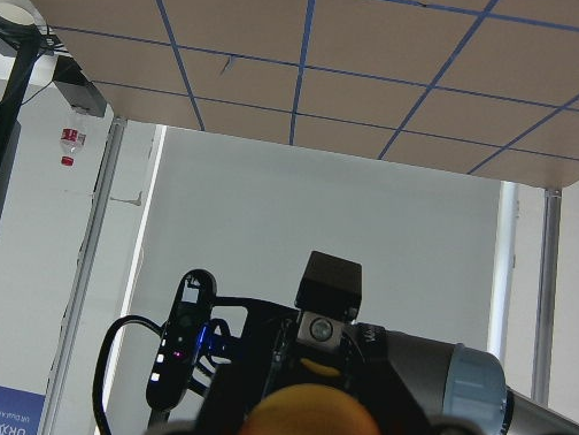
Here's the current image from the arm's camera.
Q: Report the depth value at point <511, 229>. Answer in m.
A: about 2.515 m
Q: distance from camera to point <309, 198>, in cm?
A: about 252.5 cm
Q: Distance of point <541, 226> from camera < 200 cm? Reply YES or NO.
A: YES
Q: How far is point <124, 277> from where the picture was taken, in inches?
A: about 97.1 in
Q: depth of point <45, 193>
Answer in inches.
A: about 96.9 in
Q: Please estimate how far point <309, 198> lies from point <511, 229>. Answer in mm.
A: about 938 mm
